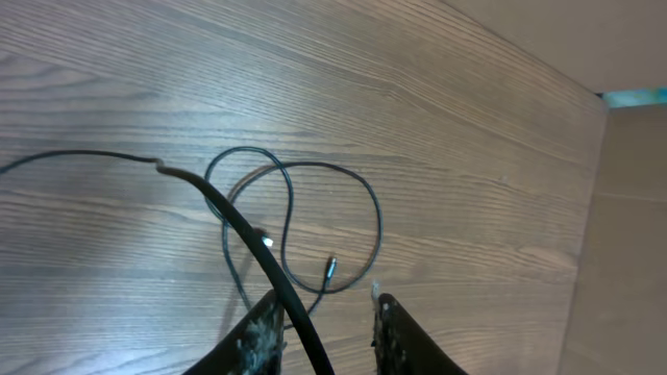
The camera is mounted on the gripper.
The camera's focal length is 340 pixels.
**I need to know which of the spot at (461, 243) and the spot at (568, 159) is farther from the camera.
A: the spot at (568, 159)
B: the spot at (461, 243)**
A

**Out of the spot at (203, 60) and the spot at (464, 161), which is closer in?
A: the spot at (203, 60)
B: the spot at (464, 161)**
A

**So which is further, the spot at (521, 259) or the spot at (306, 204)?
A: the spot at (521, 259)
B: the spot at (306, 204)**
A

